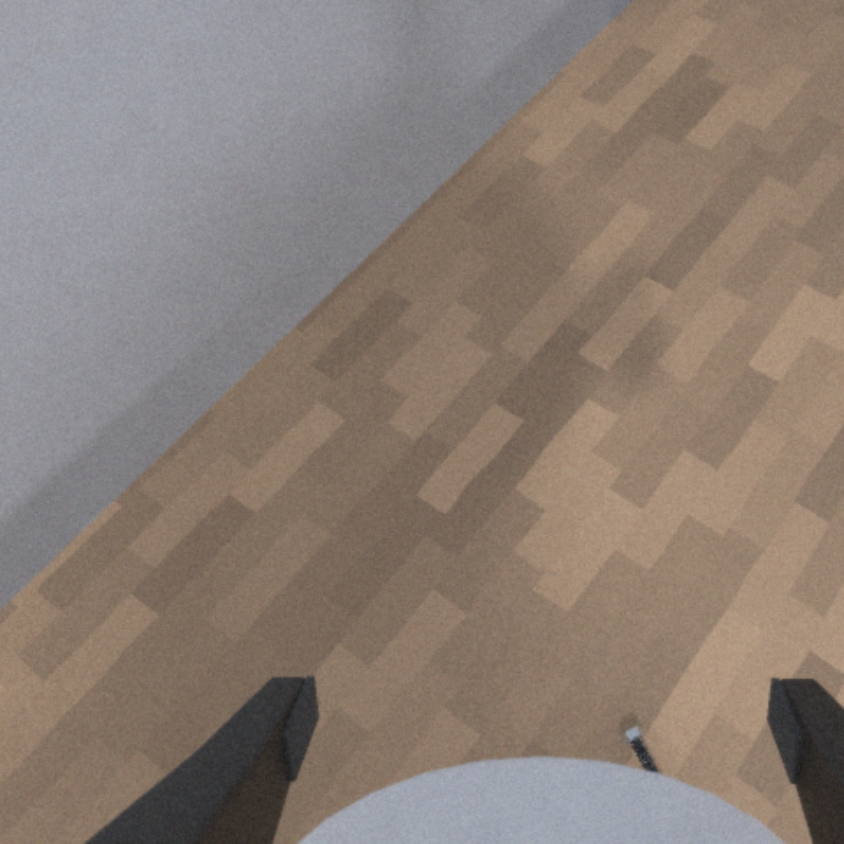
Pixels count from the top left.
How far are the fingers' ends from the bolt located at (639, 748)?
182 mm
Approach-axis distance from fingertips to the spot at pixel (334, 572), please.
190 mm
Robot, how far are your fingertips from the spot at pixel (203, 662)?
238 mm
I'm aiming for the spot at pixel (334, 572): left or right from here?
Left
